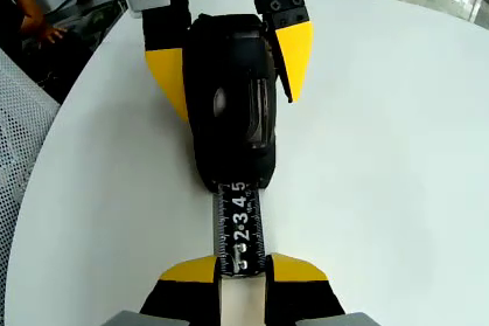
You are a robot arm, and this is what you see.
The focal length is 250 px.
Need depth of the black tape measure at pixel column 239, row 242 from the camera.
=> Roughly 12.0 cm from the viewpoint.
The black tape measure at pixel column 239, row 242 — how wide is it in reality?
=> 2.4 cm
